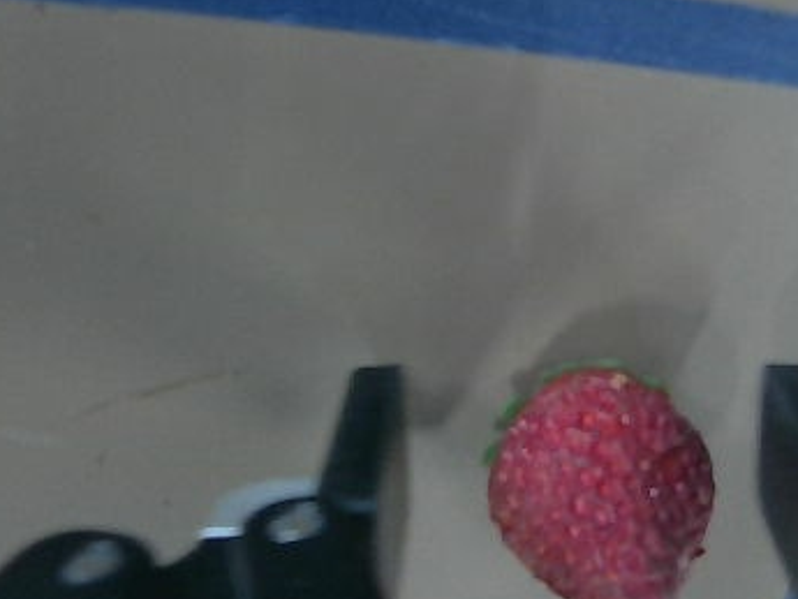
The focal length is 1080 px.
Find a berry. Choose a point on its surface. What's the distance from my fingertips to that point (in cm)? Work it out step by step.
Where the fingertips would meet: pixel (583, 430), depth: about 15.9 cm
Berry: pixel (604, 472), depth: about 13.9 cm
Ahead = object depth - fingertip depth = 13.9 - 15.9 = -2.0 cm
Right of the fingertips: about 0.1 cm
Down from the fingertips: about 0.1 cm
Total distance = sqrt(ahead^2 + right^2 + down^2) = sqrt((-2.0)^2 + 0.1^2 + 0.1^2) = 2.0 cm
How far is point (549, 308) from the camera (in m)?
0.151
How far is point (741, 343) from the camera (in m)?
0.158
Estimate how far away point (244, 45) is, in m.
0.129
